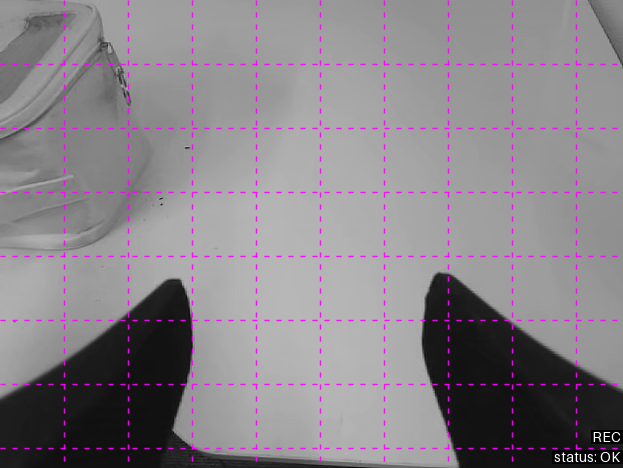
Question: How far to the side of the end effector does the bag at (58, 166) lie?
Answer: Just about 6.4 inches to the left.

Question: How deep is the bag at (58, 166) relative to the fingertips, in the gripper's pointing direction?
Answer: That'd be 8.3 inches.

